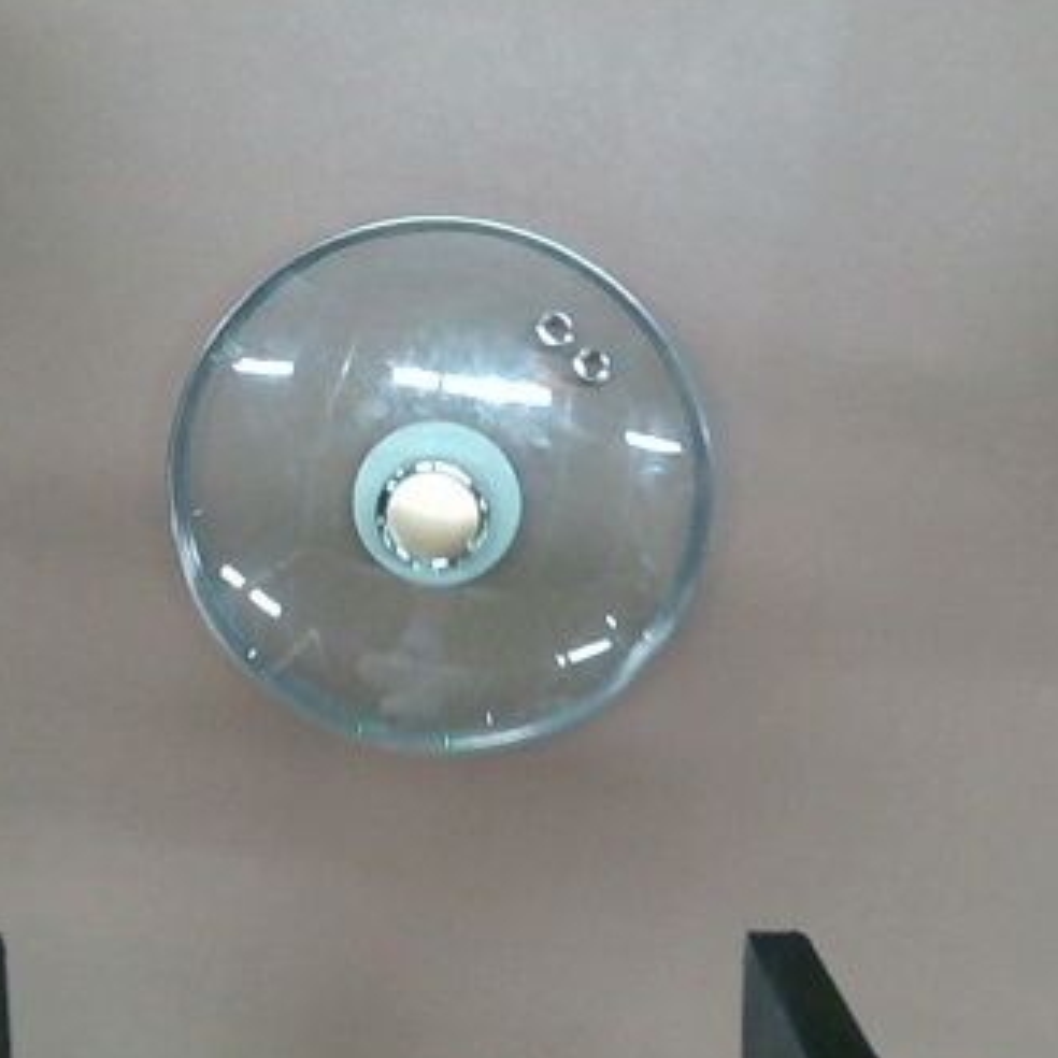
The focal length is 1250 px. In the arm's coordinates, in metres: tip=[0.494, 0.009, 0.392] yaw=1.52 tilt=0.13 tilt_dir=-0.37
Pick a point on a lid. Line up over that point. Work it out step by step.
Lid: at (443, 466)
Spot straight below the gripper: (469, 450)
Offset right in the picture ~ -0.011 m
Offset up in the picture ~ -0.004 m
Picture right, in the arm's axes = (cos(yaw), sin(yaw)) = (cos(1.52), sin(1.52)) = (0.051, 0.999)
Picture up, in the arm's axes = (-sin(yaw), cos(yaw)) = (-0.999, 0.051)
Move = offset right * picture right + offset up * picture up = -0.011 * (0.051, 0.999) + (-0.004) * (-0.999, 0.051) = (0.003, -0.011) m
New position = tip + move = (0.494, 0.009) + (0.003, -0.011) = (0.497, -0.002) m
Length of the move = sqrt(0.003**2 + (-0.011)**2) = 0.011 m
Already lined up (within 0.02 m)? 0.011 < 0.02, so yes
